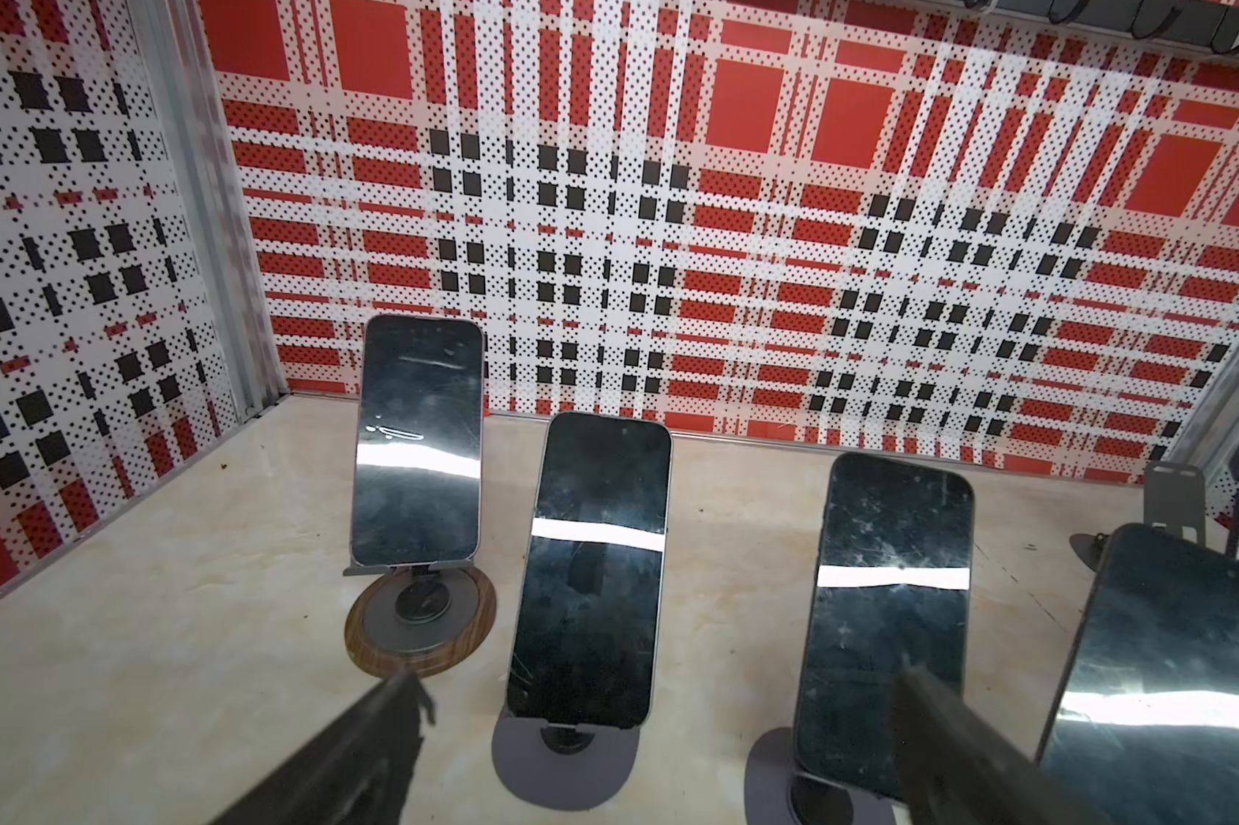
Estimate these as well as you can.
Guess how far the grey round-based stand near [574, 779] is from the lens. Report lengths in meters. Approx. 0.267 m.
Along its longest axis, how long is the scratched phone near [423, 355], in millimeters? Approx. 144 mm.
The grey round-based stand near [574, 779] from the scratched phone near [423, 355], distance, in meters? Approx. 0.249 m.
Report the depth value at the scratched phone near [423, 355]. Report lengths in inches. Approx. 12.4 in.
